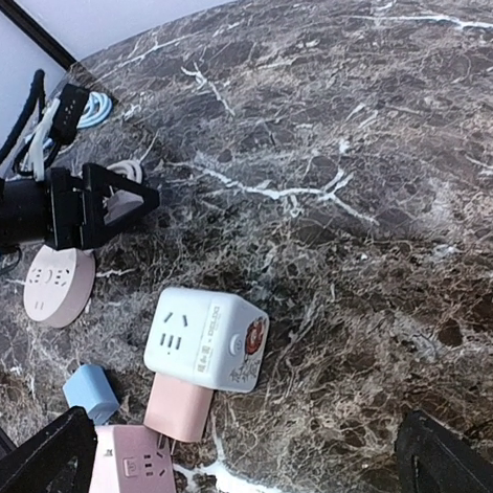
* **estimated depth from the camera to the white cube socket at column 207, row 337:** 19.9 cm
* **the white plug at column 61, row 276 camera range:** 33.5 cm
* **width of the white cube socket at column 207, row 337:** 7.5 cm
